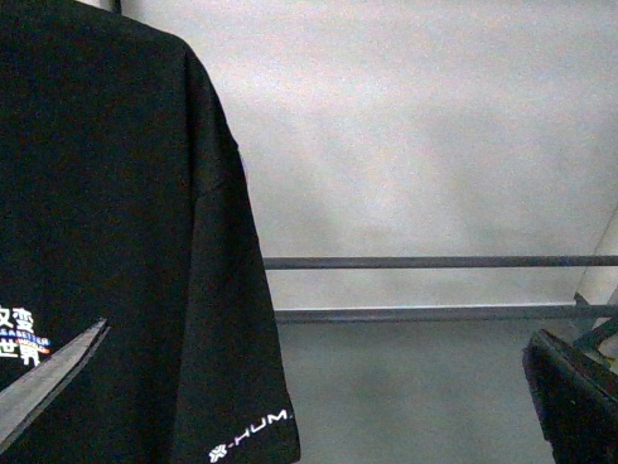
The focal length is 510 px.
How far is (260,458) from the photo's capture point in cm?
36.1

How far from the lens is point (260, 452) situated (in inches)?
14.20

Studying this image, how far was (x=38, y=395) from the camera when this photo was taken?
73 mm

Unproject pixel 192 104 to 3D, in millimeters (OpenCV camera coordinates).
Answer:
(-68, -74, 290)

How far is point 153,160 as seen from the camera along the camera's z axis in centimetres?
29.4

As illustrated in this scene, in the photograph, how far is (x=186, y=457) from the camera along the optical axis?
1.116 feet

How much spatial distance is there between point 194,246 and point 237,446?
0.15 metres

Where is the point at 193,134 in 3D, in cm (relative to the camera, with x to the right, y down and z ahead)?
(-6.9, -5.8, 29.6)

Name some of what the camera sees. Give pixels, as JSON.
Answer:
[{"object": "black T-shirt", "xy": [32, 165]}]

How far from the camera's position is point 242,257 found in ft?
1.06

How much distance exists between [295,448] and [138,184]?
0.23 m

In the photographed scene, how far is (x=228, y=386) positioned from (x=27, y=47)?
24.2 cm

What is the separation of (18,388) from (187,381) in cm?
27.7

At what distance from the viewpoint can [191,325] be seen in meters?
0.32

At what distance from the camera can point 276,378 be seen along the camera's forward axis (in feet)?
1.18
